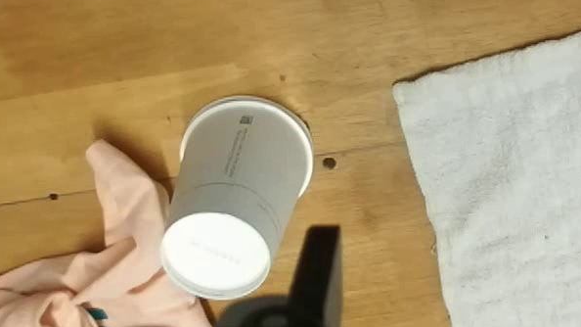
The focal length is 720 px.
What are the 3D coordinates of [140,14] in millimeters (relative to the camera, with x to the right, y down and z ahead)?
(-92, -93, 466)

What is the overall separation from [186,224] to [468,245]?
0.731 feet

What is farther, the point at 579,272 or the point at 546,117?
the point at 579,272

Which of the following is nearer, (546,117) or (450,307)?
(546,117)

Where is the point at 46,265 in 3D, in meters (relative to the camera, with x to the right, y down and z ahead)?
(-0.178, 0.076, 0.570)

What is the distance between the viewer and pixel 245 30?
46.3 cm

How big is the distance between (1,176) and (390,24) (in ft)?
0.97

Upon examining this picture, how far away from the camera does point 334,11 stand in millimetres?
448

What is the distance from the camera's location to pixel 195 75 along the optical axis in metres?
0.48

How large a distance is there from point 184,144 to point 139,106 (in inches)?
1.53

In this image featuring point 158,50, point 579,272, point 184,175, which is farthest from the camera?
point 579,272

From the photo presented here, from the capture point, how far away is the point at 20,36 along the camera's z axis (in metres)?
0.48

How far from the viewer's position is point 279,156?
0.45m

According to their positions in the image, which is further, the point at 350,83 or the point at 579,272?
the point at 579,272

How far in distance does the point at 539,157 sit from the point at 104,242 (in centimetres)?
32.4

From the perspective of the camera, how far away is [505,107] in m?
0.46

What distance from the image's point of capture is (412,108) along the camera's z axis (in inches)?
18.56

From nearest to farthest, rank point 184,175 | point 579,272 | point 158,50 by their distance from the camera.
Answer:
1. point 184,175
2. point 158,50
3. point 579,272

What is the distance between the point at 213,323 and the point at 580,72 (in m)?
0.34

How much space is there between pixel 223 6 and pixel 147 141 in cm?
11.5

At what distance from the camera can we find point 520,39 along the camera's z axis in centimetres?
44.1

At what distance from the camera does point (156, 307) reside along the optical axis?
54.9 centimetres

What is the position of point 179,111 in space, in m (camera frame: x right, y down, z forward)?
(-0.073, -0.035, 0.499)
